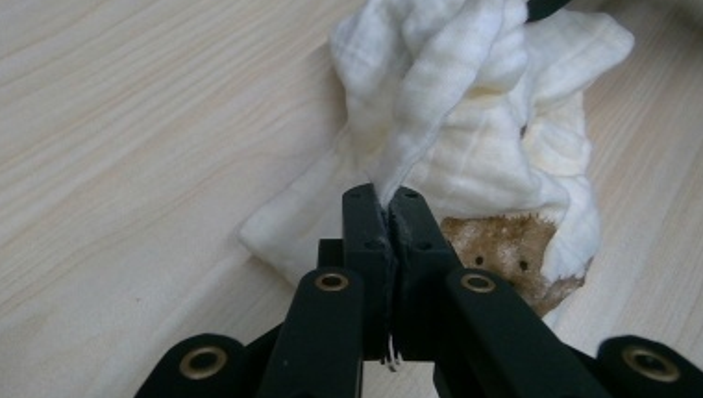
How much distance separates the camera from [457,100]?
100 mm

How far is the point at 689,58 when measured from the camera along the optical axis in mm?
219

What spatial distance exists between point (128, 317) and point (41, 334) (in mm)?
27

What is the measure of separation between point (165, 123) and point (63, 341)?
0.290 ft

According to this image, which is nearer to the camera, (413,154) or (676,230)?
(413,154)

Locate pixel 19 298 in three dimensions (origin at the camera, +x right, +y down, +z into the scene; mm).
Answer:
(-112, 34, 132)

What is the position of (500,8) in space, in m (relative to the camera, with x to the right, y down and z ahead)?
(0.038, -0.048, 0.101)

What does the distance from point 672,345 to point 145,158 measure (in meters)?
0.21

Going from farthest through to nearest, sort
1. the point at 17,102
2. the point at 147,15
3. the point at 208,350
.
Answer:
1. the point at 147,15
2. the point at 17,102
3. the point at 208,350

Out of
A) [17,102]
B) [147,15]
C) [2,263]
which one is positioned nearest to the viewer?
[2,263]

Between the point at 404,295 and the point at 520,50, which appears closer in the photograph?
the point at 404,295

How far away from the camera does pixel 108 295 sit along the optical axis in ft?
0.45

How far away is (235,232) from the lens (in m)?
0.15

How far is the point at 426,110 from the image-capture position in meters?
0.10

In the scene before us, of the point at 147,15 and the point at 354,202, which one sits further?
the point at 147,15

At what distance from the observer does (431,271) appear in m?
0.08

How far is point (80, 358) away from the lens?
0.13 metres

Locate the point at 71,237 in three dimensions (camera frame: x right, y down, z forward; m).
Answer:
(-0.101, 0.014, 0.143)

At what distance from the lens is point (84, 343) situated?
5.09 inches

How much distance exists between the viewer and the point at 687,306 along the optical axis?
15.8cm

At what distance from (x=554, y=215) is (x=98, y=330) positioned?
147mm

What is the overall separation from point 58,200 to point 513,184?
158mm

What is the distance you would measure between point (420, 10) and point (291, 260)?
3.75 inches
